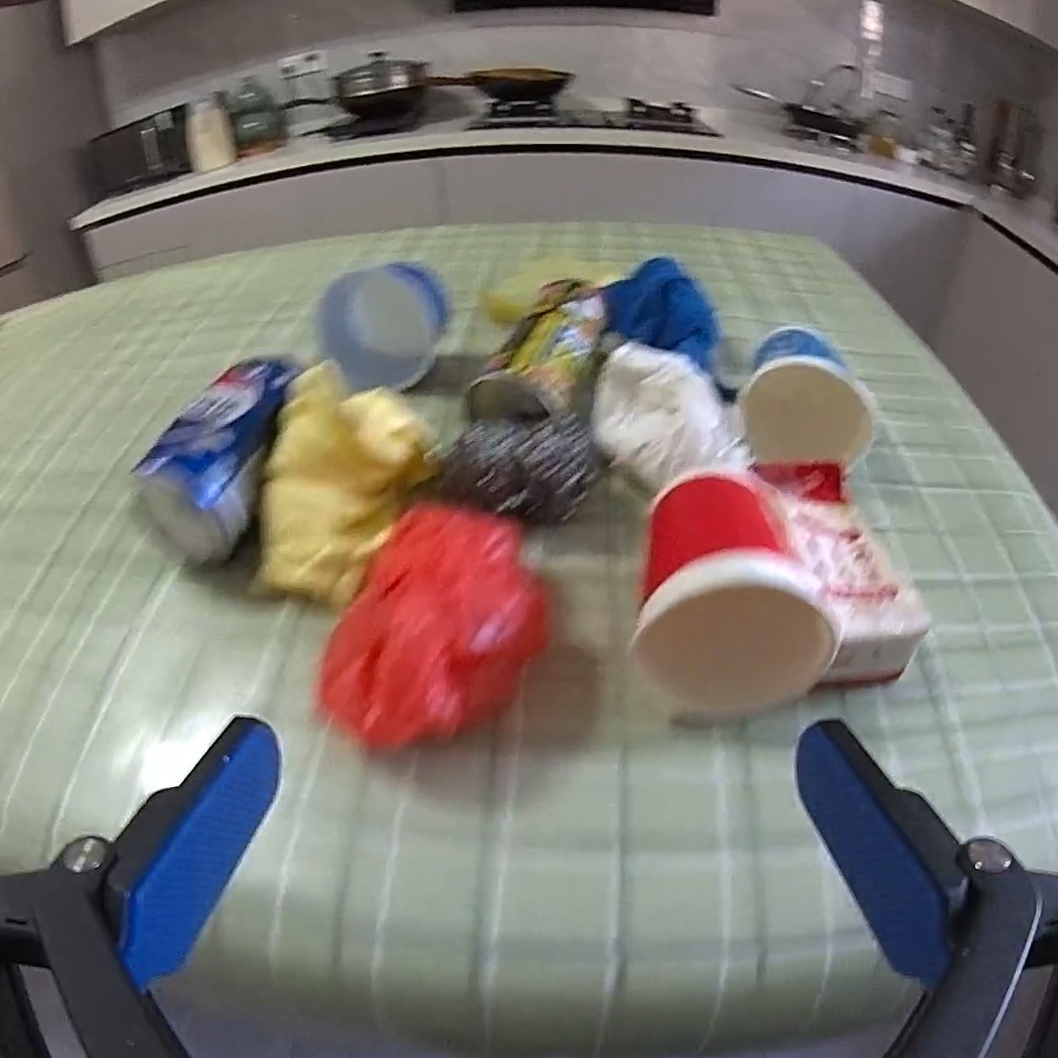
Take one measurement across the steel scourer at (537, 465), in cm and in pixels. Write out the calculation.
Actual size ~ 6.5 cm
Endpoints: (454, 442), (595, 482)
Size in the image = sqrt((595 - 454)**2 + (482 - 442)**2) = 147 px
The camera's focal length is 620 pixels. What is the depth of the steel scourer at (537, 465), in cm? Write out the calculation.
Distance = focal length * actual size / size in the image = 620 * 6.5 / 147 = 27.4 cm
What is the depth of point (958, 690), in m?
0.20
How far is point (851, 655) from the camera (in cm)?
19.0
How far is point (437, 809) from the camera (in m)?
0.18
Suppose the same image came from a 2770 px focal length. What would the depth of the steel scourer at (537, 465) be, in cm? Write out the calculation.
Distance = focal length * actual size / size in the image = 2770 * 6.5 / 147 = 122.5 cm
